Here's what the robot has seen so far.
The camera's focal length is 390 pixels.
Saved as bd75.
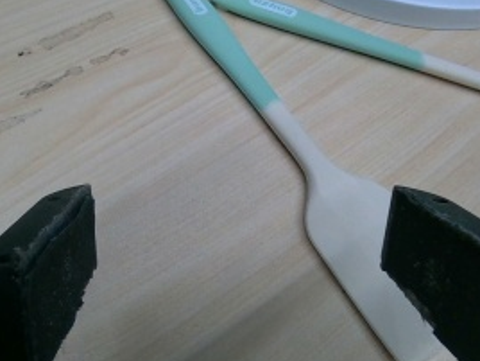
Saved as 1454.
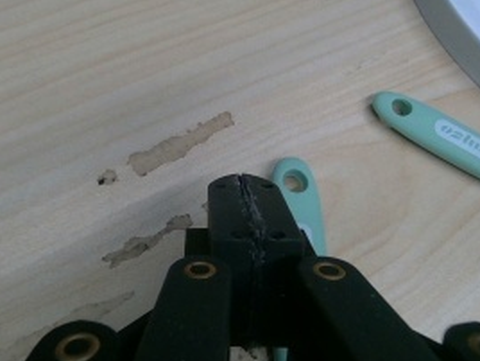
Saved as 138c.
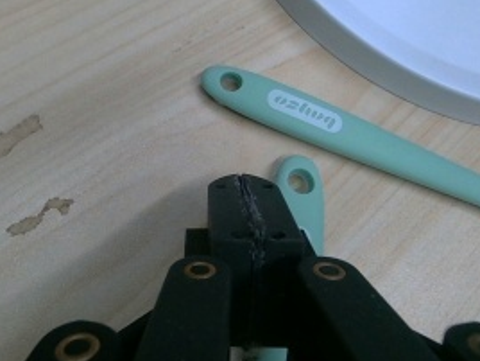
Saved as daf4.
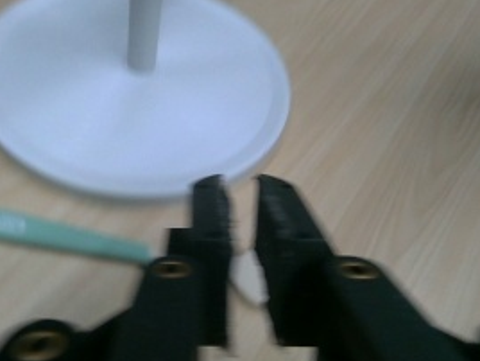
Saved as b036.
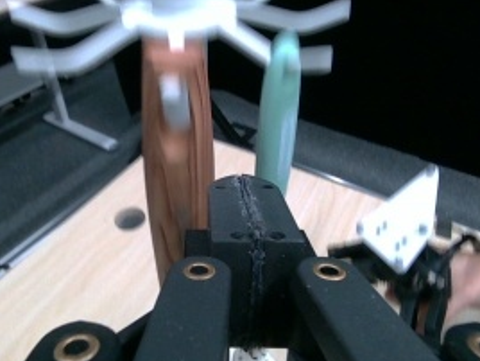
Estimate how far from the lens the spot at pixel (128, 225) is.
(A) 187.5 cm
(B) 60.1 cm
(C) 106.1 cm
B
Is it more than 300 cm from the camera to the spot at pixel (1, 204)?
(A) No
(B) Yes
A
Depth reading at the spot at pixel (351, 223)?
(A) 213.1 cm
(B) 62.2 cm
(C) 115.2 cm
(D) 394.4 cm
B
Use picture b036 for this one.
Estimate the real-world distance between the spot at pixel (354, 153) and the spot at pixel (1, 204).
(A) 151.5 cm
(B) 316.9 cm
A
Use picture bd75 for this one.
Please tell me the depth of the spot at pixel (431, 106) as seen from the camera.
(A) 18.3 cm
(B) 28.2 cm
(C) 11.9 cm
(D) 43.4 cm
A
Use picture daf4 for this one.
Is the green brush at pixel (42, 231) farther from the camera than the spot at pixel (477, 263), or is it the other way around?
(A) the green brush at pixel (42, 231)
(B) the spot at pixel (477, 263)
B
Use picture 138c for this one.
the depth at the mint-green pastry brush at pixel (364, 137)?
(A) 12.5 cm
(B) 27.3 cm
A
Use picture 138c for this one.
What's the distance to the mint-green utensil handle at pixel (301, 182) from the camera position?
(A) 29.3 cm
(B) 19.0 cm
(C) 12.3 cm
C
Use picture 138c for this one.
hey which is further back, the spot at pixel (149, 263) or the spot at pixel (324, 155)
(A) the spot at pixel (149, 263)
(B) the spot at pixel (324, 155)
B
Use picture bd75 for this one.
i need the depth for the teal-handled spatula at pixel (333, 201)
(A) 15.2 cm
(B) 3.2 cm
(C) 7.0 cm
A
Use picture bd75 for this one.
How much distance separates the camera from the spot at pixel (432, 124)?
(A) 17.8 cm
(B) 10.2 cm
A
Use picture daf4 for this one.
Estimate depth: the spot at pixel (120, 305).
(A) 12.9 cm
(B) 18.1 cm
B
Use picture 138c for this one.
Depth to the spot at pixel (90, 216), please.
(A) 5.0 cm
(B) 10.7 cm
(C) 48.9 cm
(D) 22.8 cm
B
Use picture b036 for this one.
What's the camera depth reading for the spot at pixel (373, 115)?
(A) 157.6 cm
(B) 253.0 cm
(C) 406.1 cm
A
